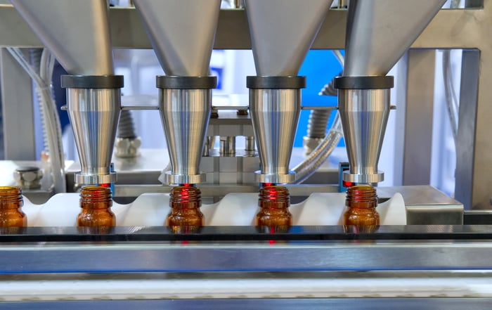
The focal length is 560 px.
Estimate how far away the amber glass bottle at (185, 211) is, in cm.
57.9
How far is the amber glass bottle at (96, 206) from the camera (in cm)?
57.7
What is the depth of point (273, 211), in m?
0.58
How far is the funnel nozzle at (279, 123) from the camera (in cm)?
54.7
